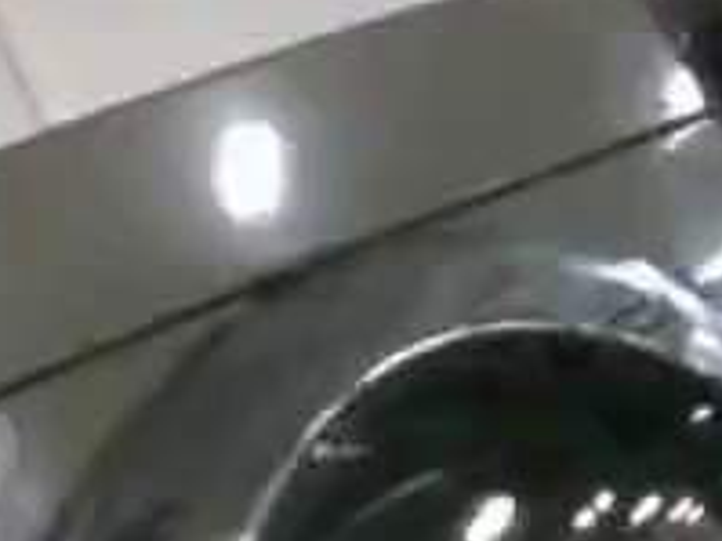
[request] does pixel (150,470) sit closer to the lens than pixel (284,23) does
True or false?
[reply] True
[request] Distance from pixel (201,277) to pixel (284,23), in centimeters?
[reply] About 127.0 cm apart.
[request] What's the depth of pixel (433,56) in this frame, in centimeters?
[reply] It's roughly 77.9 cm from the lens.
